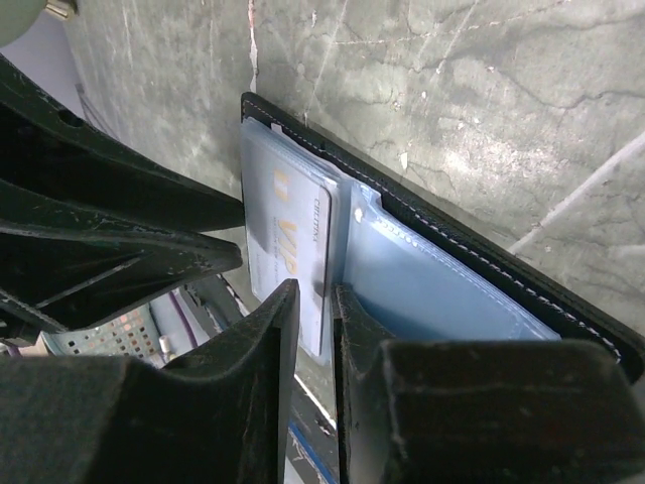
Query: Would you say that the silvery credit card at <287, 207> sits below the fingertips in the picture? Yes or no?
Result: No
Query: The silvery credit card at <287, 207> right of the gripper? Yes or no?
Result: No
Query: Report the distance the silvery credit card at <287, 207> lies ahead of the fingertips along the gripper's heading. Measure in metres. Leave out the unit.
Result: 0.020
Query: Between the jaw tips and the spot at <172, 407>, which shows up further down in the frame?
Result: The spot at <172, 407>
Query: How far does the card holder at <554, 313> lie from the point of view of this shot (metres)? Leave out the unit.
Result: 0.083
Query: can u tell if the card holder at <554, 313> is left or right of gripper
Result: right
